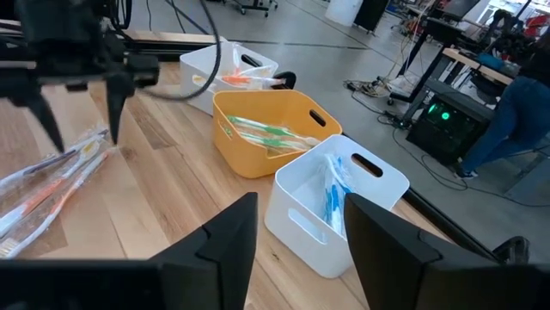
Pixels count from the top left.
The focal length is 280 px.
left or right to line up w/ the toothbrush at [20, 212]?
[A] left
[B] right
[A]
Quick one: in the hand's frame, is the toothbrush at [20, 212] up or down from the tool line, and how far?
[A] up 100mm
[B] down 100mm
[B]
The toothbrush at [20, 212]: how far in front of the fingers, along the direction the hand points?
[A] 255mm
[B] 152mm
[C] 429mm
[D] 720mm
[B]
